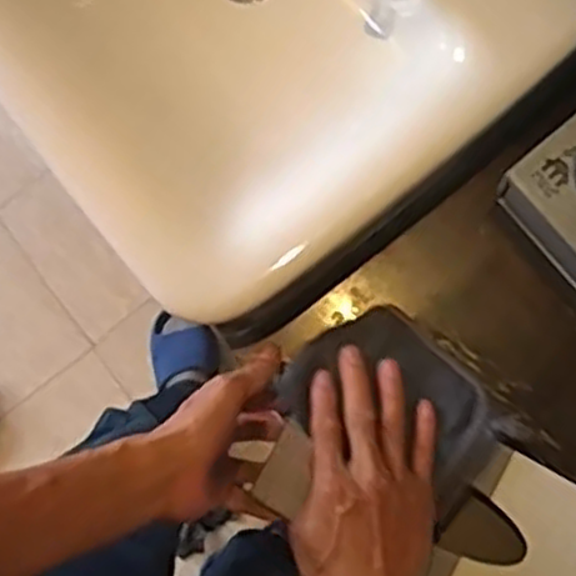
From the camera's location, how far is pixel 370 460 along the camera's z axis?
583 mm

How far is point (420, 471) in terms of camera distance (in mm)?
587

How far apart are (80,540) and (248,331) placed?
244mm

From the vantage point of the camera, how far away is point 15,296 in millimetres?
1494

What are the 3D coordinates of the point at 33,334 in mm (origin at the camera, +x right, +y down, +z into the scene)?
(-415, 73, 1480)

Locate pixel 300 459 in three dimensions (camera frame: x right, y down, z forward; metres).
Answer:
(0.010, 0.121, 0.626)

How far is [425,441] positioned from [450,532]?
0.361 ft

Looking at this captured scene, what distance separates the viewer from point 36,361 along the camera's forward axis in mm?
1459

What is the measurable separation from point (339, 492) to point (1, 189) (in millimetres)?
1130

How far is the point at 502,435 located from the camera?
60.2cm

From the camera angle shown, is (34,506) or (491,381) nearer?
(34,506)

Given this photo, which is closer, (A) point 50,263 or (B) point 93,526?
(B) point 93,526

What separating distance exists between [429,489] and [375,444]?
0.153 feet

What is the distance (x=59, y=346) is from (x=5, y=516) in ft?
3.30

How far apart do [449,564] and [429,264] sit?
23.4cm

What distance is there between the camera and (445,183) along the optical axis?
714 mm

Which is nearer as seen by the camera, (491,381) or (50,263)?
(491,381)

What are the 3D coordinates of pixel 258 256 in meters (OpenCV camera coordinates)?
(-0.021, -0.023, 0.641)

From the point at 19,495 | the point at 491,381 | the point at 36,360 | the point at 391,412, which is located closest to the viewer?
the point at 19,495

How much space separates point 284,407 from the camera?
0.67m

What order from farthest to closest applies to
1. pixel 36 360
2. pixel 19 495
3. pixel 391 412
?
pixel 36 360
pixel 391 412
pixel 19 495

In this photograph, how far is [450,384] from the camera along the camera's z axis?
61.8 cm

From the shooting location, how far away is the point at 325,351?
62.7 cm
